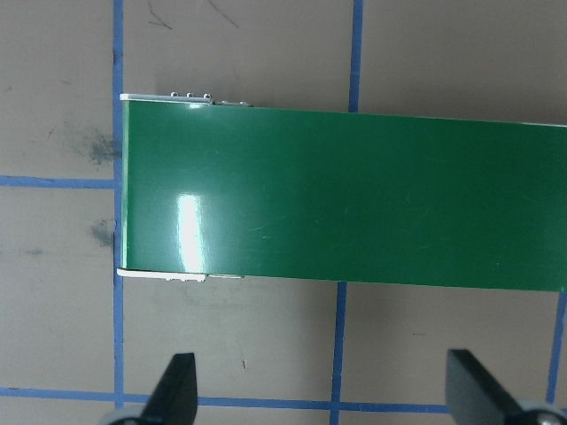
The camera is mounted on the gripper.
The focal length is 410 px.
Q: What distance is the spot at pixel (505, 101) from the camera at?
A: 42.2cm
Q: What distance is the spot at pixel (405, 71) from the camera at?
A: 41.9cm
Q: What distance is the spot at pixel (275, 125) from the camera at?
A: 35.6cm
